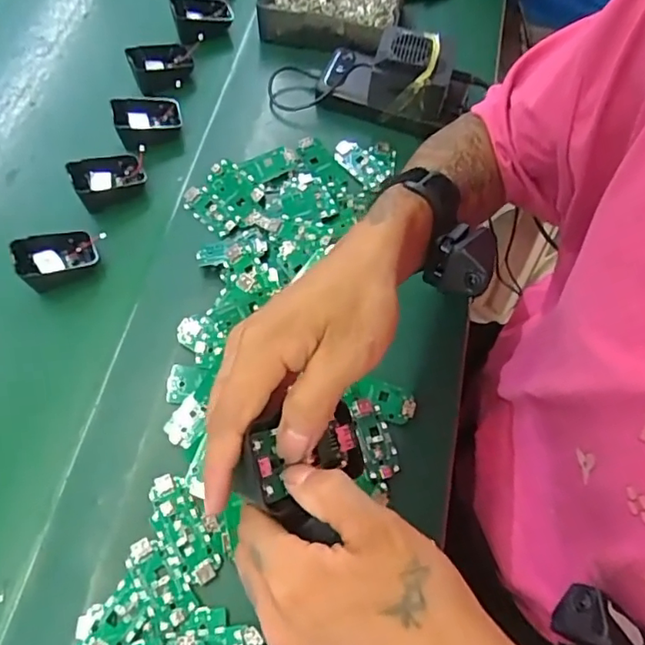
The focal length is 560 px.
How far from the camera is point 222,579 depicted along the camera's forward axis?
0.41 meters

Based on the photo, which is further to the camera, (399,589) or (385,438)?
(385,438)

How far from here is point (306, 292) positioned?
0.883ft

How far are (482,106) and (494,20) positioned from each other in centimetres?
41.3

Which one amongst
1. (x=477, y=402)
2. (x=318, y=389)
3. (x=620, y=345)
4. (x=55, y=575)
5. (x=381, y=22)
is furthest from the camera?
(x=381, y=22)

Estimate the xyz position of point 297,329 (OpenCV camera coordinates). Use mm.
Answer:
(-12, 3, 261)

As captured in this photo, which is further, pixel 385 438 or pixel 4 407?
pixel 4 407

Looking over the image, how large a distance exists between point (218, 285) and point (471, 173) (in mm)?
242

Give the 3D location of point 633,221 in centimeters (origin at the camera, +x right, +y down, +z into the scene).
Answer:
(16.3, -5.3, 29.5)

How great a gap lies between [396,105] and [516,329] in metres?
0.26

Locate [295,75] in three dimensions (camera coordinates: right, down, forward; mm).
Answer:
(-31, -277, 628)

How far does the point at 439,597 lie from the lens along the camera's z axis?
23.3cm

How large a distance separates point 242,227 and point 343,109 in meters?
0.18

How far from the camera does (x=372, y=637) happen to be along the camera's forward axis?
226 millimetres

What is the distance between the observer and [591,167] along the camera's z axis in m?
0.34

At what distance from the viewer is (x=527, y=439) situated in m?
0.46

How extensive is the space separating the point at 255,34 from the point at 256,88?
0.08 metres

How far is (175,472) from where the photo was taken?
1.454ft

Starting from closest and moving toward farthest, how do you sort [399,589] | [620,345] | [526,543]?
1. [399,589]
2. [620,345]
3. [526,543]

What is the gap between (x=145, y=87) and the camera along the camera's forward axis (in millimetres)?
606

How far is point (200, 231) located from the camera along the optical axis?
543 millimetres

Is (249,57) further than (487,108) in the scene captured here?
Yes

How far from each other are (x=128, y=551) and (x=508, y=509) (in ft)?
1.04
